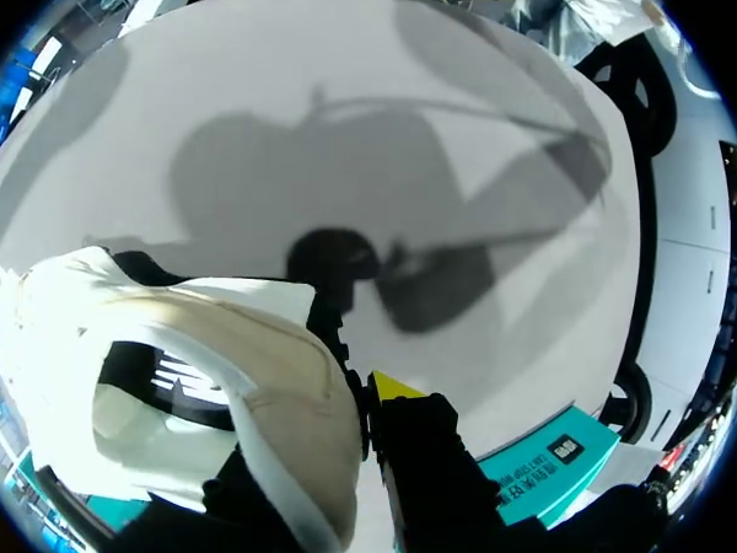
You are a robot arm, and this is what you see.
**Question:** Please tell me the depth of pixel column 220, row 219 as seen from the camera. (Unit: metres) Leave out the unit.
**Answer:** 0.166

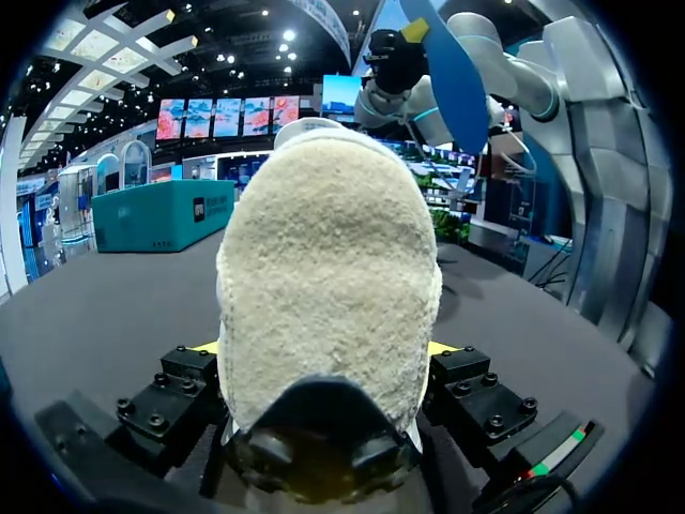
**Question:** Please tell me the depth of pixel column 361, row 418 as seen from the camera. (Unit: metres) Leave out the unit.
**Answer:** 0.044

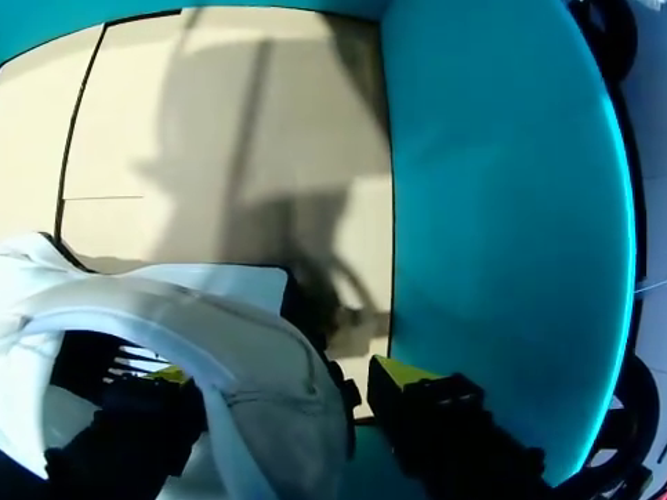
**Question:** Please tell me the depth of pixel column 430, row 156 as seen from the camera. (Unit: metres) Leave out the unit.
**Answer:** 0.134

